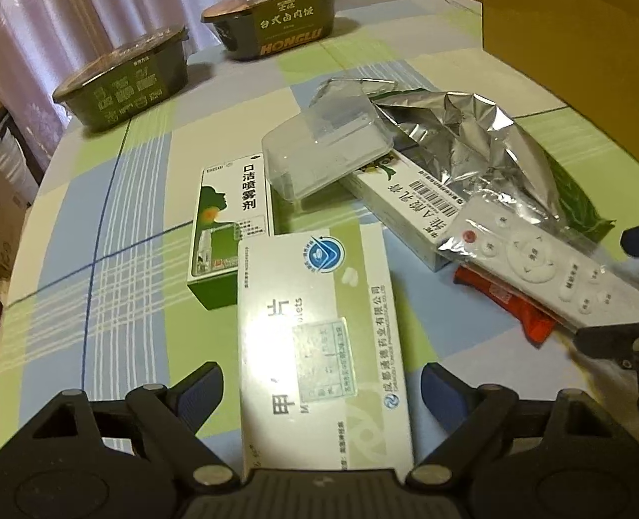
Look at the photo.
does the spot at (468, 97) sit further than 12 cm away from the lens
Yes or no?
yes
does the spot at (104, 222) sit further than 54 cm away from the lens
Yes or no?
no
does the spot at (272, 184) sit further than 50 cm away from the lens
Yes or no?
no
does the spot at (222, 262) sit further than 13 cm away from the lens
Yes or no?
yes
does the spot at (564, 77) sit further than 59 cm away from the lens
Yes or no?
no
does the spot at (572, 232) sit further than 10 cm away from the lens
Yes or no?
yes
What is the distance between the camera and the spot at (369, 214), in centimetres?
roughly 25.4 cm
